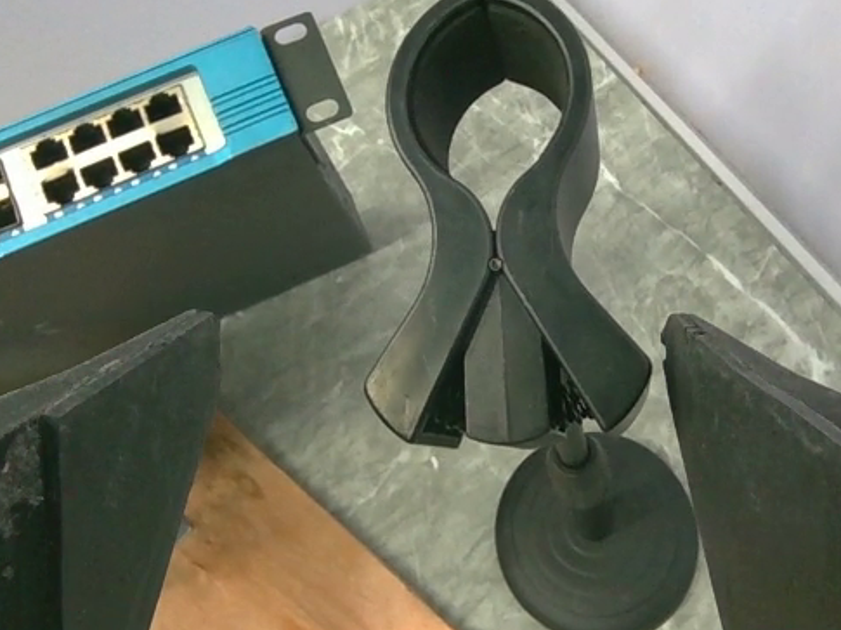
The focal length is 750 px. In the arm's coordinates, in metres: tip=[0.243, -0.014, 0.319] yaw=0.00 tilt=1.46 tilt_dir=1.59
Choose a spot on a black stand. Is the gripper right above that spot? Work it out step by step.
Black stand: pixel (510, 361)
Spot straight below the gripper: (437, 327)
Offset right in the image ≈ 0.015 m
Offset up in the image ≈ -0.011 m
Image right, in the arm's axes = (cos(yaw), sin(yaw)) = (cos(0.00), sin(0.00)) = (1.000, 0.000)
Image up, in the arm's axes = (-sin(yaw), cos(yaw)) = (0.000, 1.000)
Move = offset right × image right + offset up × image up = 0.015 × (1.000, 0.000) + (-0.011) × (0.000, 1.000) = (0.015, -0.011) m
Goal = tip + move = (0.243, -0.014) + (0.015, -0.011) = (0.258, -0.025) m
Length of the move = √(0.015² + (-0.011)²) = 0.019 m
Lined up (within 0.02 m)? 0.019 < 0.02, so yes
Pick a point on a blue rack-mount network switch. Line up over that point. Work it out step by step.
Blue rack-mount network switch: pixel (148, 205)
Spot straight below the gripper: (437, 327)
Offset right in the image ≈ -0.122 m
Offset up in the image ≈ 0.088 m
Image right, in the arm's axes = (cos(yaw), sin(yaw)) = (cos(0.00), sin(0.00)) = (1.000, 0.000)
Image up, in the arm's axes = (-sin(yaw), cos(yaw)) = (0.000, 1.000)
Move = offset right × image right + offset up × image up = -0.122 × (1.000, 0.000) + 0.088 × (0.000, 1.000) = (-0.122, 0.088) m
Goal = tip + move = (0.243, -0.014) + (-0.122, 0.088) = (0.121, 0.074) m
Length of the move = √((-0.122)² + 0.088²) = 0.150 m
Already lined up (within 0.02 m)? 0.150 ≥ 0.02, so no
